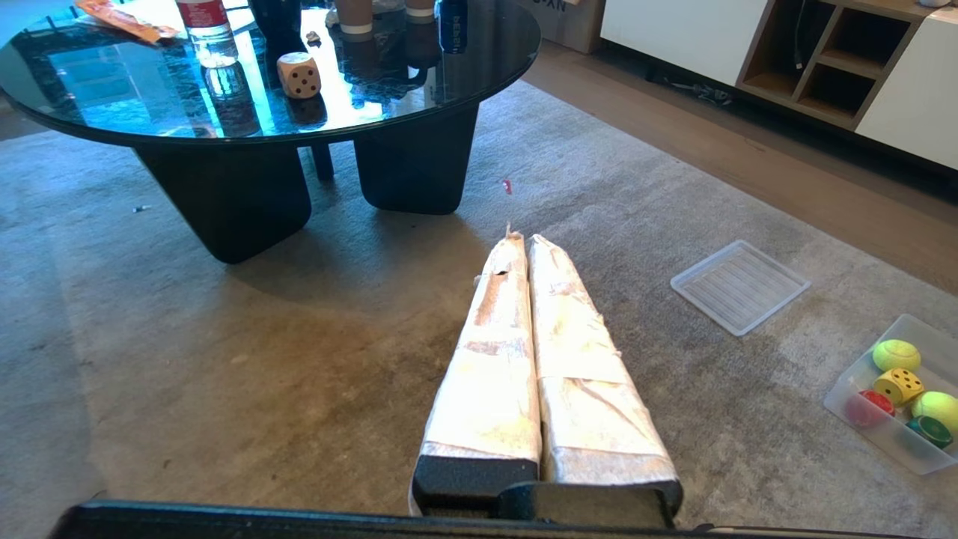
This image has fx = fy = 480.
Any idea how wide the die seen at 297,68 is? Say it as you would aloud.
five centimetres
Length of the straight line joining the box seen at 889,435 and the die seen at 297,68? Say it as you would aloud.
one hundred nine centimetres
